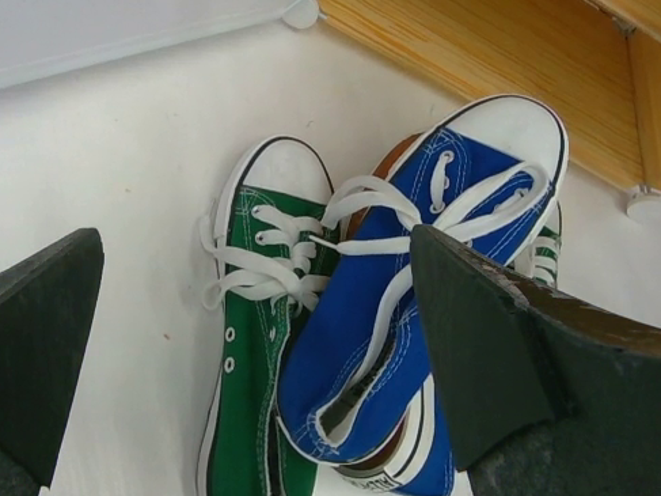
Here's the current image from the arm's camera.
A vertical line sweeps across the photo from right to left. Which does it reach last, the blue shoe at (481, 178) or the green canvas sneaker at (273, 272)?
the green canvas sneaker

Is it false or true that the blue shoe lies on the side of the green canvas sneaker opposite the left?
true

